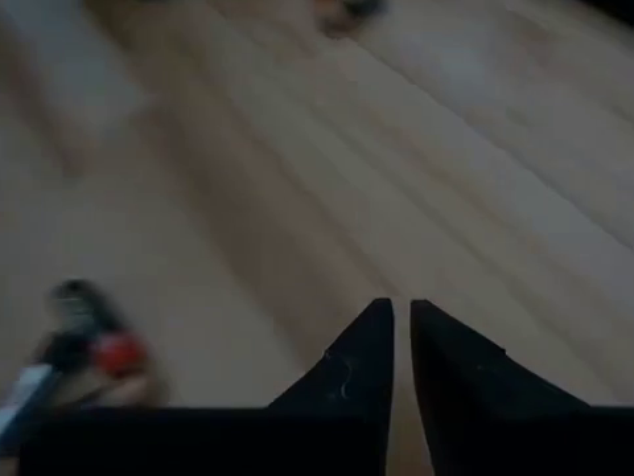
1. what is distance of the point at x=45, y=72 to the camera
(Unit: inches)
~11.4 in.
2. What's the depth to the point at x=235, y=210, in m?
~0.216 m.
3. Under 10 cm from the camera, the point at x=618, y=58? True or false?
False.
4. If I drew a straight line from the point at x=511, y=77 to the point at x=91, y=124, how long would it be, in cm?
~24.3 cm.
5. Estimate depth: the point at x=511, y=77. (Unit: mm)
~233 mm.
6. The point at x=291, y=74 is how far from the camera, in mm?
~258 mm.
